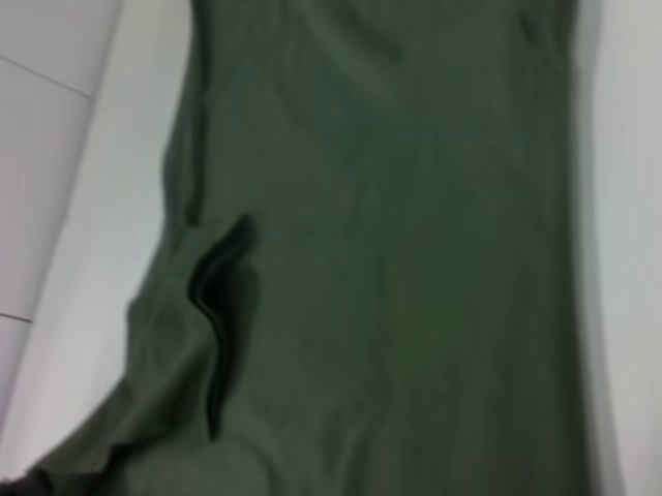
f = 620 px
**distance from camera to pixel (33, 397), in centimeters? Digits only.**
77.5

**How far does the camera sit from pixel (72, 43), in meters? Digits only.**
1.083

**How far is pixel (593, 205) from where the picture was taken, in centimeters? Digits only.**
25.0

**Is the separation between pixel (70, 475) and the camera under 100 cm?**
Yep.

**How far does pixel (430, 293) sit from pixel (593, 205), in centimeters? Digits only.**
8.5

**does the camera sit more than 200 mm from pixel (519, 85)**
Yep.

